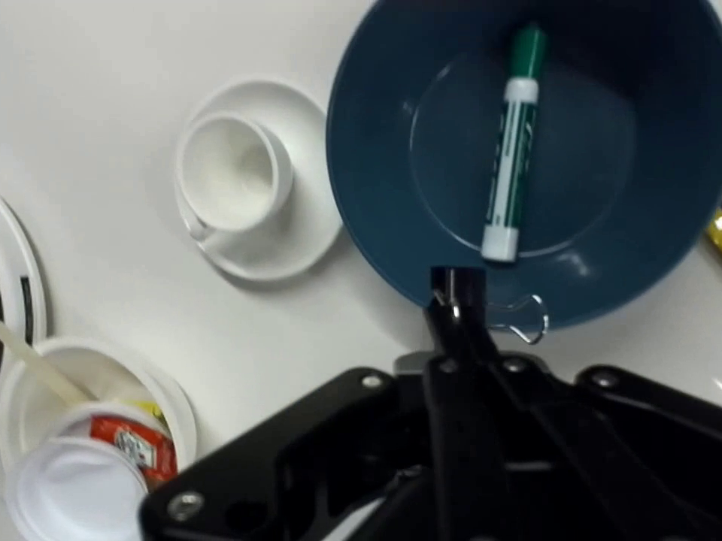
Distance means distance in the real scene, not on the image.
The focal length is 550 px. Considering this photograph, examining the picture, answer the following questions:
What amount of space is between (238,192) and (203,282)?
9.4 cm

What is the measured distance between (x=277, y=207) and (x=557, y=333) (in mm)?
173

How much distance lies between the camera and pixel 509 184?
0.287 meters

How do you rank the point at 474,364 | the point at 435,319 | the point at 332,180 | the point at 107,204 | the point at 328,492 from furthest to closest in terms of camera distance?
1. the point at 107,204
2. the point at 332,180
3. the point at 435,319
4. the point at 474,364
5. the point at 328,492

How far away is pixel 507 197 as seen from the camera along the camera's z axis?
289 mm

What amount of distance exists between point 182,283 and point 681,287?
308 millimetres

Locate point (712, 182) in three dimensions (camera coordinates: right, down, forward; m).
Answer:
(0.145, -0.037, 0.231)

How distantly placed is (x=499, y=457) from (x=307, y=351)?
27.9cm

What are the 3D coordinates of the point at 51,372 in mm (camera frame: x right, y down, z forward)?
(-214, 70, 378)

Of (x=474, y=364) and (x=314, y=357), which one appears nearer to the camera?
(x=474, y=364)

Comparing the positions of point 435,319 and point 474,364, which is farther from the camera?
point 435,319

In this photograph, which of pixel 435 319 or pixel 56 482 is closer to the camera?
pixel 435 319

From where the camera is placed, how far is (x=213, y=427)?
0.394 m

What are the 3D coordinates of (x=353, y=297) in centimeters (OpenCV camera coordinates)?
(-0.5, 1.7, 34.7)

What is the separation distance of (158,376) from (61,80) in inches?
8.85

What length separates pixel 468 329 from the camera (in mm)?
149

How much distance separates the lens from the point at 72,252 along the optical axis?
415mm

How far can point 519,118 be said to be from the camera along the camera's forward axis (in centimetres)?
28.1

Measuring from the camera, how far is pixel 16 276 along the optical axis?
0.404 meters

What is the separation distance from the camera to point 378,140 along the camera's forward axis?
297 millimetres

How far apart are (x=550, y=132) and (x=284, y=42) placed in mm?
168

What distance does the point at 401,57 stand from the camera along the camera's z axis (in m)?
0.280

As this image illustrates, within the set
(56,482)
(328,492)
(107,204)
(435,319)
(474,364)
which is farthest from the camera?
(107,204)
